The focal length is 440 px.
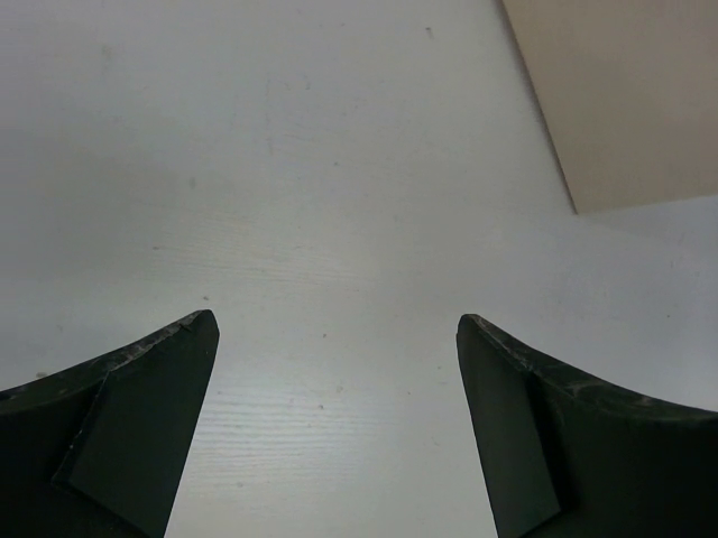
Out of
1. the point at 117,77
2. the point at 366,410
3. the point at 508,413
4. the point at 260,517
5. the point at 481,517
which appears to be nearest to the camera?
the point at 508,413

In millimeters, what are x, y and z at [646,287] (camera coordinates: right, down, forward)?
(364, 17, 535)

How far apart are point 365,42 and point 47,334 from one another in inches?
12.80

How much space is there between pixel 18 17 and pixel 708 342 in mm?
802

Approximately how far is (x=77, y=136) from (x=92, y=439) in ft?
0.86

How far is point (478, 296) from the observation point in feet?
1.37

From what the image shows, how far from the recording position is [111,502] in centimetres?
8.7

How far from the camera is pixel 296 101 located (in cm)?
34.4

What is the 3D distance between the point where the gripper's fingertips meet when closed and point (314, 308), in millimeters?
197

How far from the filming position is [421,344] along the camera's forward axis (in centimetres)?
38.7

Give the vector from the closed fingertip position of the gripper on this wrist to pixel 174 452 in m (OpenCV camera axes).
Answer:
(-0.042, 0.031, -0.032)

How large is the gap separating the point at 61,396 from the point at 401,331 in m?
0.32

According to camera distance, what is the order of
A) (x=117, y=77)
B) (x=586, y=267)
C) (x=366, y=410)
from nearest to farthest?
(x=117, y=77) < (x=366, y=410) < (x=586, y=267)

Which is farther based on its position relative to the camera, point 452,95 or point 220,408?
point 452,95

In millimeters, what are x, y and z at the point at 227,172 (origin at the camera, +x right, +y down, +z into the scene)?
(-89, -73, 318)

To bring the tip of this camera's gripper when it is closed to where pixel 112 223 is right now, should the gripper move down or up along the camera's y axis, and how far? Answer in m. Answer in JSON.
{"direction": "up", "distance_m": 0.049}

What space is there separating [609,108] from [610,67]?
0.04 m

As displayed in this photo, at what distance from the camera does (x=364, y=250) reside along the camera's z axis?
0.37 m

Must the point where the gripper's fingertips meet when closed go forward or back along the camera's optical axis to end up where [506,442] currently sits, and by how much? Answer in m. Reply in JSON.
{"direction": "back", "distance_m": 0.047}

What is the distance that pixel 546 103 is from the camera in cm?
44.3

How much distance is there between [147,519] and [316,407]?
246 millimetres

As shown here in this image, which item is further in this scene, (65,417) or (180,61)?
(180,61)

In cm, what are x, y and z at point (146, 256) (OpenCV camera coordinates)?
(-13.7, -1.2, 29.3)

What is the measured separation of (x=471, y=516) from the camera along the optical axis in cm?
40.6

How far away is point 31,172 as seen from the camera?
26.7 cm

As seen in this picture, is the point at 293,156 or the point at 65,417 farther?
the point at 293,156

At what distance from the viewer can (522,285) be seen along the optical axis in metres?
0.44
